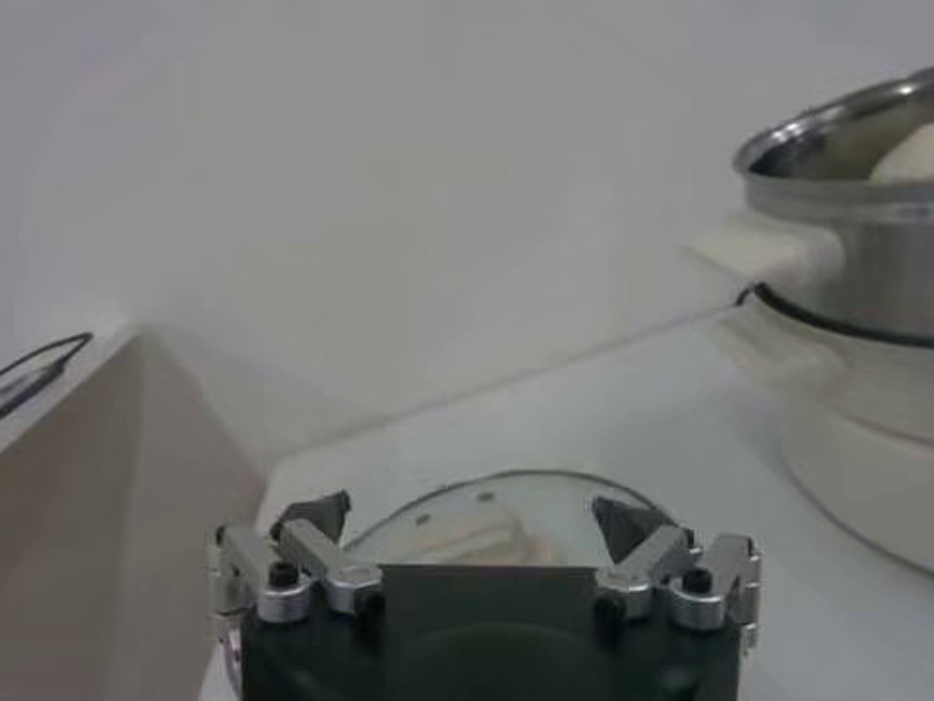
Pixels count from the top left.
The estimate for the length of the cream-white oblong handle at (774, 252) is 7 centimetres.
Looking through the camera, the cream-white oblong handle at (774, 252) is about 30 centimetres away.
